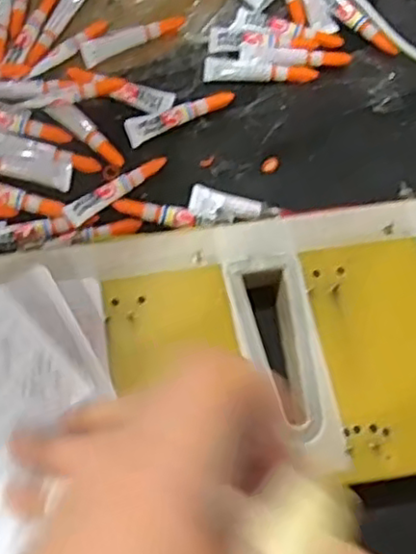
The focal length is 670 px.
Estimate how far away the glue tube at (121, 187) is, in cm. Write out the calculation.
Endpoints: (68, 222), (164, 156)
True span ≈ 8.5 cm
Span in pixels = √((164 - 68)² + (222 - 156)²) = 116 px
Depth = focal length × true span / span in pixels = 670 × 8.5 / 116 = 49.1 cm
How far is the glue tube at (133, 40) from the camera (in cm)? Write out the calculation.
Endpoints: (82, 60), (185, 17)
True span ≈ 9.0 cm
Span in pixels = √((185 - 82)² + (60 - 17)²) = 112 px
Depth = focal length × true span / span in pixels = 670 × 9.0 / 112 = 53.8 cm
